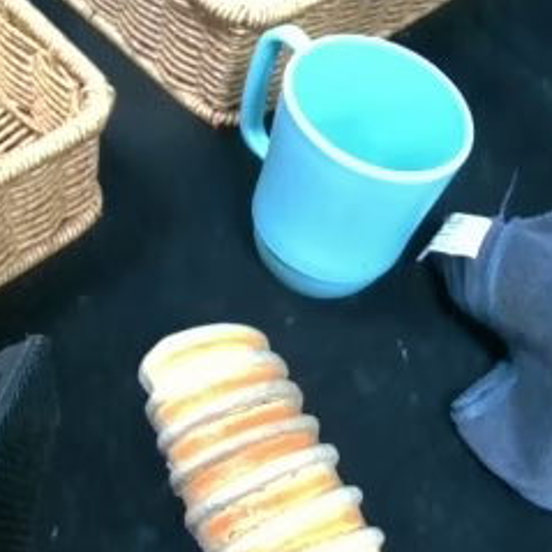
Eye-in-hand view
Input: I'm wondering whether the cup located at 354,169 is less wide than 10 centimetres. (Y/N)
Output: Y.
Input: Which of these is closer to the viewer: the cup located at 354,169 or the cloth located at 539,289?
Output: It looks like the cup is nearer.
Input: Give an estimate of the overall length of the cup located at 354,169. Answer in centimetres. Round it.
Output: It's about 11 centimetres long.
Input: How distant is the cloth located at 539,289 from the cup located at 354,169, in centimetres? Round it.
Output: My estimate is 11 centimetres.
